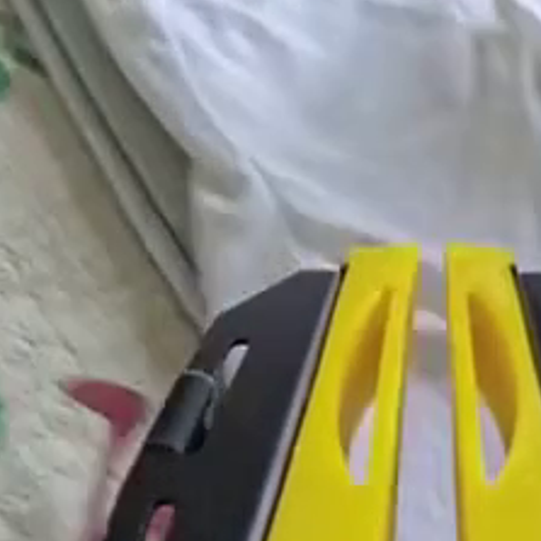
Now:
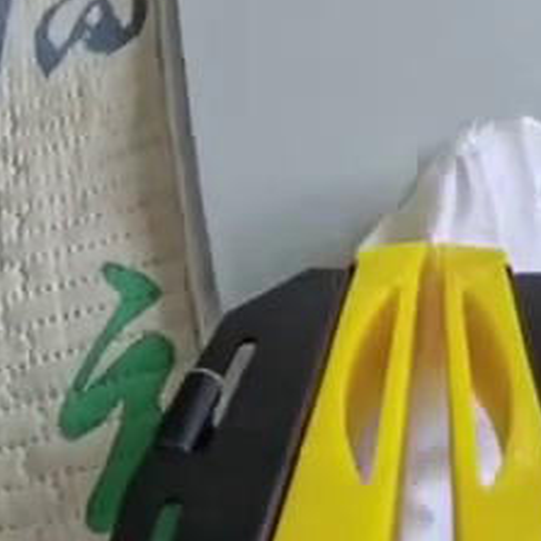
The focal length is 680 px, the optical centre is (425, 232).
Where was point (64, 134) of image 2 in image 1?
out of view
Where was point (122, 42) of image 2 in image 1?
out of view
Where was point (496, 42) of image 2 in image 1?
out of view
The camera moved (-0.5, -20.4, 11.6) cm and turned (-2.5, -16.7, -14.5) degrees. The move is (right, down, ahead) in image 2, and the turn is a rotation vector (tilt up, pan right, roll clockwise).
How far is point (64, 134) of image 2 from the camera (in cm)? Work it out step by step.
In image 1: out of view, so can't triangulate
Depth ~ 26.1 cm
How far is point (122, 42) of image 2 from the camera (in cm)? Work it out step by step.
In image 1: out of view, so can't triangulate
Depth ~ 28.8 cm
